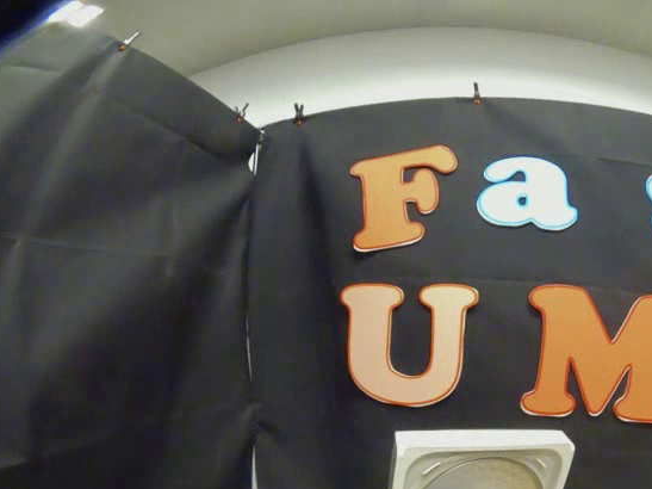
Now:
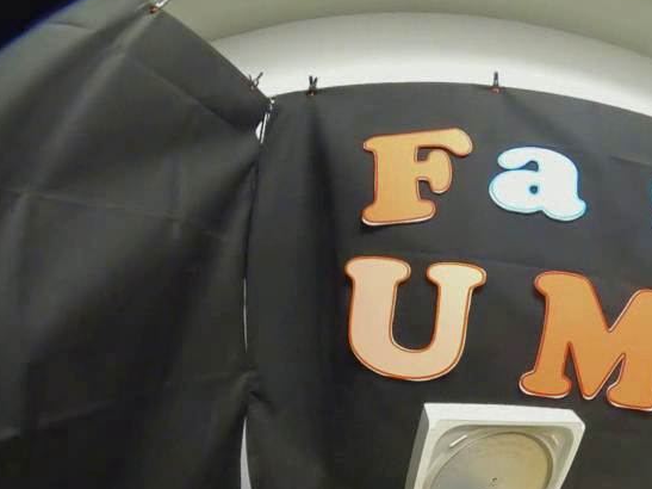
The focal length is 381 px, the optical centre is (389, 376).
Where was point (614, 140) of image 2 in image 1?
[602, 141]
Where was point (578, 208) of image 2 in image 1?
[570, 215]
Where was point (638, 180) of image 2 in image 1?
[630, 181]
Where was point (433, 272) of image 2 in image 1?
[426, 295]
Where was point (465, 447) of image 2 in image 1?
[441, 475]
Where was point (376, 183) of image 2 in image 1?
[364, 208]
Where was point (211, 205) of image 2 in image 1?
[206, 241]
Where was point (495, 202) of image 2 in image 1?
[483, 217]
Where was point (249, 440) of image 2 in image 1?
[259, 469]
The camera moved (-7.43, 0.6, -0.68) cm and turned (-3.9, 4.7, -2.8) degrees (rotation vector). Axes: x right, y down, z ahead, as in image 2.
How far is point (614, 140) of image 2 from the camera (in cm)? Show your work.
Same point in image 1: (602, 141)
Lens distortion: too large to triangulate
Estimated depth ≈ 69.1 cm
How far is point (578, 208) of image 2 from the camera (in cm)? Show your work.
Same point in image 1: (570, 215)
Lens distortion: too large to triangulate
Estimated depth ≈ 74.7 cm
